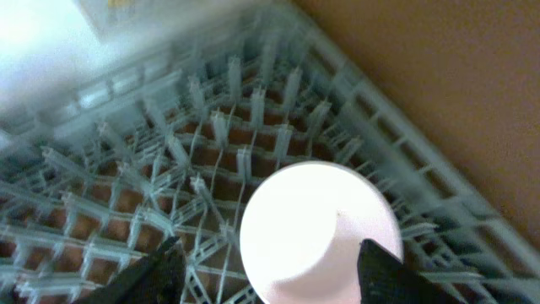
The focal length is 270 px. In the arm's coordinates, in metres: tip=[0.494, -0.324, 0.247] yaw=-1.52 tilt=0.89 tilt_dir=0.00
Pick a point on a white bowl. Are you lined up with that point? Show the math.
White bowl: at (317, 209)
Where the gripper would land if lowered straight down: (254, 275)
Error right in the picture ~ 0.056 m
Error up in the picture ~ 0.054 m
Picture right, in the arm's axes = (cos(yaw), sin(yaw)) = (cos(-1.52), sin(-1.52)) = (0.051, -0.999)
Picture up, in the arm's axes = (-sin(yaw), cos(yaw)) = (0.999, 0.051)
Move = error right * picture right + error up * picture up = 0.056 * (0.051, -0.999) + 0.054 * (0.999, 0.051) = (0.057, -0.053) m
Goal = tip + move = (0.494, -0.324) + (0.057, -0.053) = (0.551, -0.377) m
Length of the move = sqrt(0.057**2 + (-0.053)**2) = 0.078 m
Lined up (within 0.02 m)? 0.078 >= 0.02, so no
